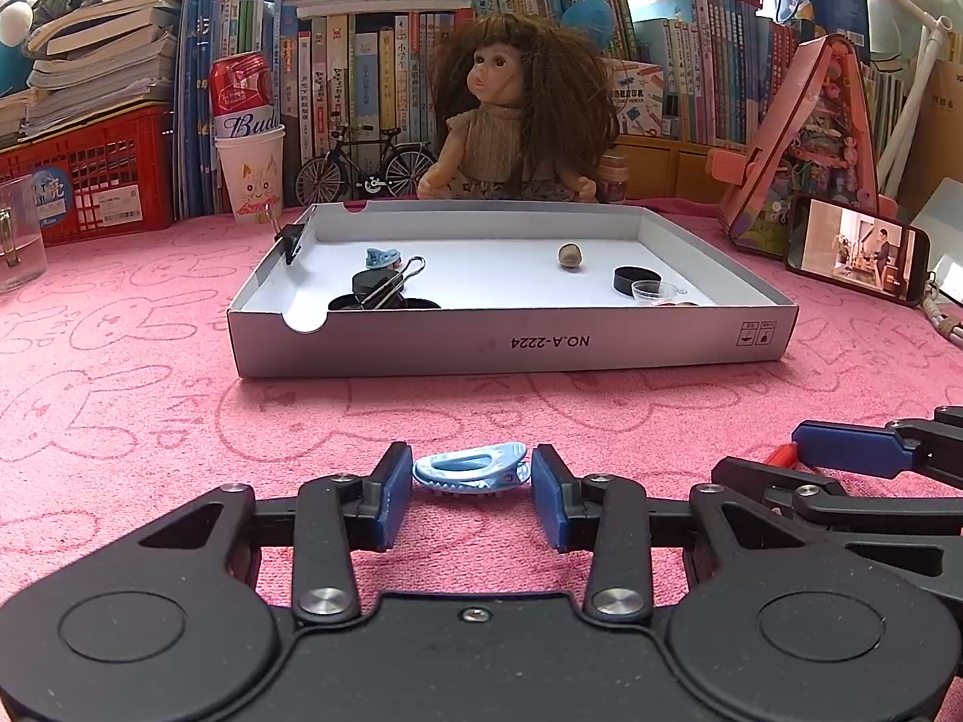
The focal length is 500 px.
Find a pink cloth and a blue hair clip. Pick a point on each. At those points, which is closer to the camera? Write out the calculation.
Pink cloth: at (144, 383), depth ≈ 21.1 cm
Blue hair clip: at (469, 470), depth ≈ 15.7 cm
Comparison: 15.7 < 21.1
Answer: blue hair clip
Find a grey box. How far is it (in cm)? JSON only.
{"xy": [512, 346], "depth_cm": 22.6}
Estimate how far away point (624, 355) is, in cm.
23.7
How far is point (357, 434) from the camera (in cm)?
19.1
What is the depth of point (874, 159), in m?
0.36
